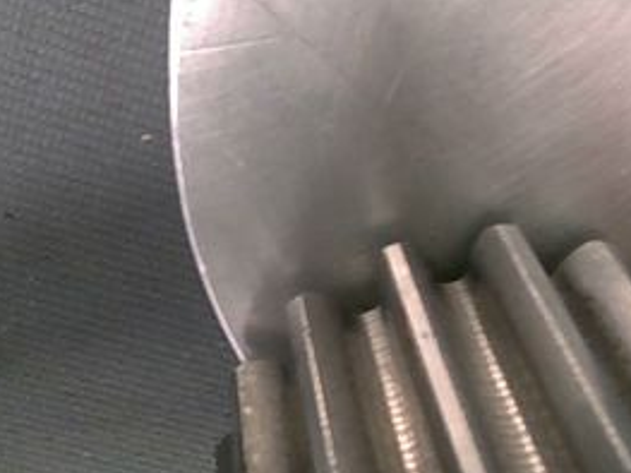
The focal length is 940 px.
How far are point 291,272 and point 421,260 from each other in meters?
0.012

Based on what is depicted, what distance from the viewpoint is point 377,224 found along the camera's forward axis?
84mm

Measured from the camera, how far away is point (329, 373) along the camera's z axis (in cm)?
7.7

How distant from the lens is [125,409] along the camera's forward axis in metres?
0.102

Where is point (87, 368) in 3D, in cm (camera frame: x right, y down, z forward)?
(-2.4, 1.4, 9.8)

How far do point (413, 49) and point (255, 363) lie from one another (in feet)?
0.100

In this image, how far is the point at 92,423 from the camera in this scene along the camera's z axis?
0.102 metres

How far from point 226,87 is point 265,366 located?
0.025m

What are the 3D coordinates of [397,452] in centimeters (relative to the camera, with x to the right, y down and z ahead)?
(0.6, 1.6, 7.1)

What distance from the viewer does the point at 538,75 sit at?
0.080 metres

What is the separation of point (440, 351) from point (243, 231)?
0.067 feet

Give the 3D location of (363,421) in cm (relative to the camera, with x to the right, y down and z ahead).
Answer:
(0.4, 1.4, 7.5)

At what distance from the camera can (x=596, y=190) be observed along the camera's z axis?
0.087 meters

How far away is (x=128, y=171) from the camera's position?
85 millimetres

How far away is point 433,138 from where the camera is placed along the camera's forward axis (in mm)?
81

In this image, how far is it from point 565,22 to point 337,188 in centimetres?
2.3

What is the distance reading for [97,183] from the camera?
8.5 cm

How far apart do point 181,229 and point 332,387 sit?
0.023m
